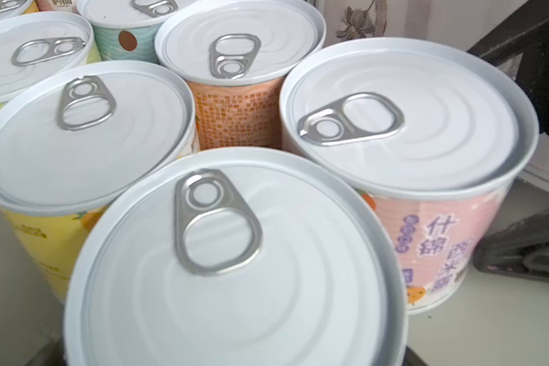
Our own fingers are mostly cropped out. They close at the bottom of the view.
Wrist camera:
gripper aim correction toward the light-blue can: 4.8 cm to the left, 5.8 cm up
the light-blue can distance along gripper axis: 15.5 cm
